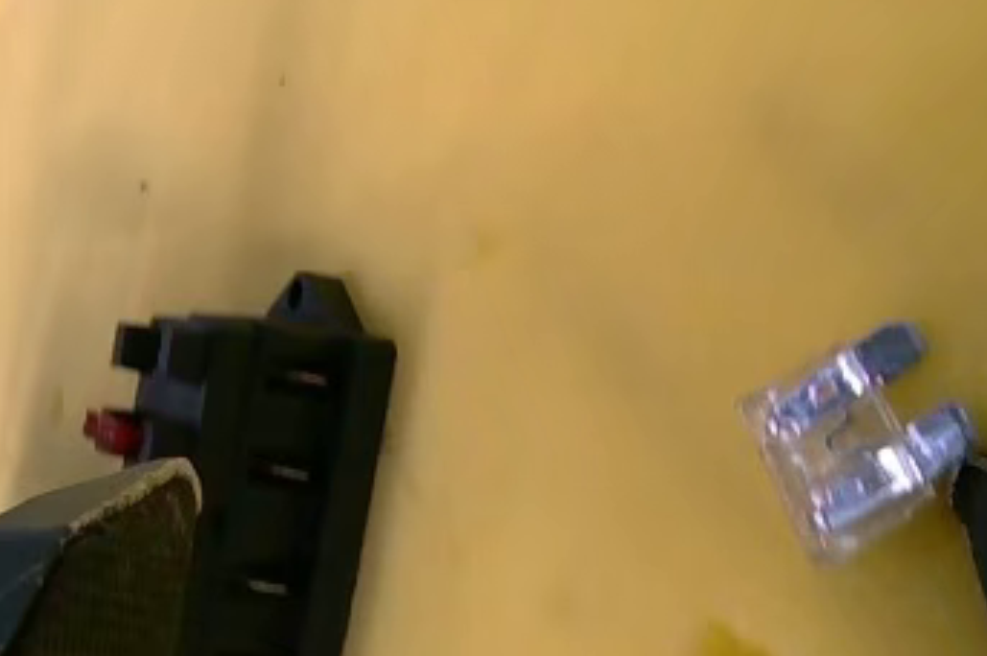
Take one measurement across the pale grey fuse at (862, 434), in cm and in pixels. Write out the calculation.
Real size ≈ 1.6 cm
Edges: (822, 364), (909, 516)
Size in pixels = √((909 − 822)² + (516 − 364)²) = 175 px
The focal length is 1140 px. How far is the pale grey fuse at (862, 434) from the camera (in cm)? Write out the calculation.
Distance = focal length × real size / size in pixels = 1140 × 1.6 / 175 = 10.4 cm
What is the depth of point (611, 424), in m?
0.134
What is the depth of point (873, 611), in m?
0.103
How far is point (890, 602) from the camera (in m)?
0.102
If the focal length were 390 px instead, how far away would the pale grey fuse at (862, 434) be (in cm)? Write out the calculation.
Distance = focal length × real size / size in pixels = 390 × 1.6 / 175 = 3.6 cm
